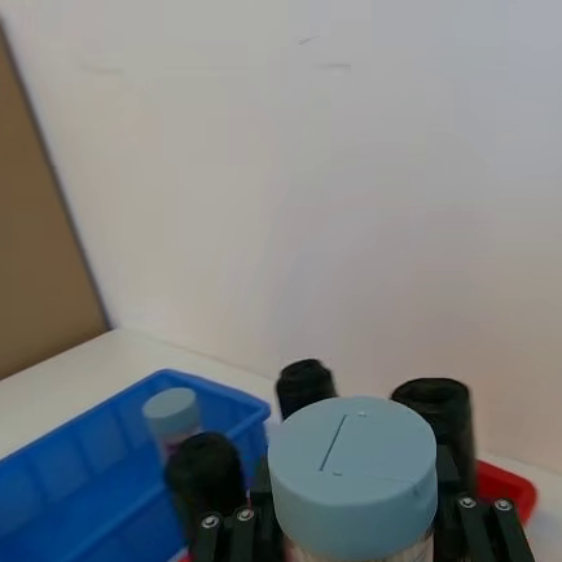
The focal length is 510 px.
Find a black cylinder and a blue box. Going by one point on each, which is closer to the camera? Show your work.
Black cylinder: pixel (307, 382), depth ≈ 34.0 cm
Blue box: pixel (65, 525), depth ≈ 47.1 cm
Comparison: 34.0 < 47.1
Closer to the camera: black cylinder
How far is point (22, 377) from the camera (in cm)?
77.0
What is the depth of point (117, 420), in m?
0.534
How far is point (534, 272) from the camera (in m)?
0.386
